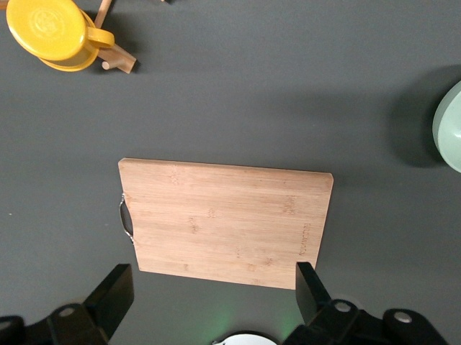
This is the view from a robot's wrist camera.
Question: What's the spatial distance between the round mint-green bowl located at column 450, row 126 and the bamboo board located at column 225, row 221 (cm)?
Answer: My estimate is 34.0 centimeters.

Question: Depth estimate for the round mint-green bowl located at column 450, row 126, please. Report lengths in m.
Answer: Maybe 0.352 meters.

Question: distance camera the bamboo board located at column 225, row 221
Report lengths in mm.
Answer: 462 millimeters from the camera.

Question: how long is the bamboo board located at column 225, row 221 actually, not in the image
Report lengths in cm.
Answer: 35.1 centimeters end to end.

